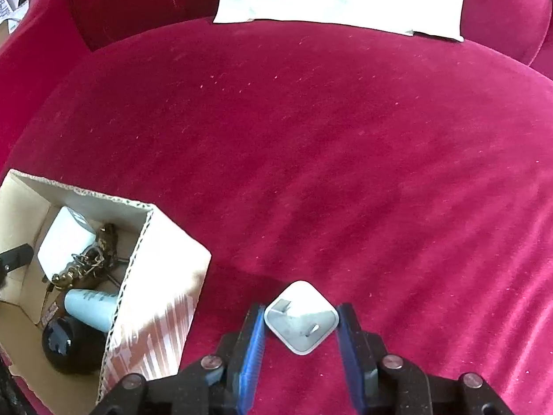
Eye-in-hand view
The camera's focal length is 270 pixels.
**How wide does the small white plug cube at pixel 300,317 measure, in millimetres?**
Just about 28 mm.

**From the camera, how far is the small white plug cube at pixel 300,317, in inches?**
The small white plug cube at pixel 300,317 sits about 4.6 in away.

